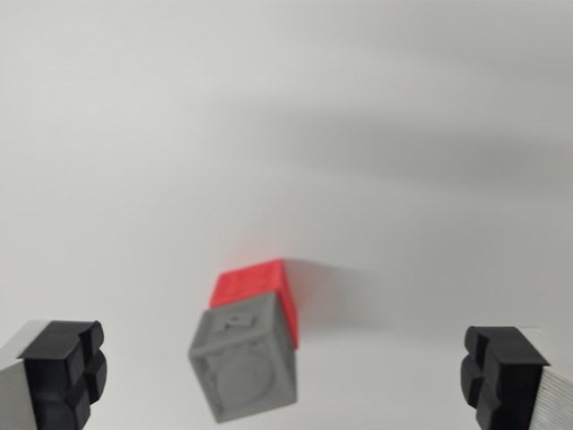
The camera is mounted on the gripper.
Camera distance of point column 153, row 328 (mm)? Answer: 389 millimeters
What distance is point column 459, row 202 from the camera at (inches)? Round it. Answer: 14 inches
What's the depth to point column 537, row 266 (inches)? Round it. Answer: 15 inches
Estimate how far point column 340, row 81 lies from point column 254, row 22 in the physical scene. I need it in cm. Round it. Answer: 7 centimeters
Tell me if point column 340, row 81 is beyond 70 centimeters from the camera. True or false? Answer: false
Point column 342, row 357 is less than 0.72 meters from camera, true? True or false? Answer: true
